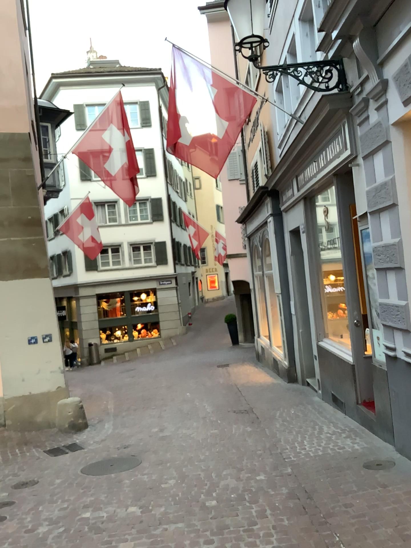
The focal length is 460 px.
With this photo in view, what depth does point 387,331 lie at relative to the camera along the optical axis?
175 inches

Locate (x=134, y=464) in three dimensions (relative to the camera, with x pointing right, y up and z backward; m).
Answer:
(-0.75, -2.11, -4.94)

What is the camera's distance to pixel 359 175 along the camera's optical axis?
4.53m

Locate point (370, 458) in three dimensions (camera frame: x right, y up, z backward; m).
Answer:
(1.58, -1.82, -4.40)

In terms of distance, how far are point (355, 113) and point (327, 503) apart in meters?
3.52

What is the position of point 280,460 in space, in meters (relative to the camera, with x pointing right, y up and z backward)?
(0.77, -1.94, -4.64)

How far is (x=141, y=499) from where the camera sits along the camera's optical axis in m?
4.02

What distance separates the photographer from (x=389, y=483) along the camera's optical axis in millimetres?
3789

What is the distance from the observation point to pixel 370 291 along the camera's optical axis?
4.68 meters

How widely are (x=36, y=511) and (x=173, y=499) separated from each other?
47.0 inches

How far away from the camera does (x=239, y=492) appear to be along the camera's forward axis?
3.95 metres

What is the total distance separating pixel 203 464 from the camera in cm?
473

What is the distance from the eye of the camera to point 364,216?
14.7 feet

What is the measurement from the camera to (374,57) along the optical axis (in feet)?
13.1
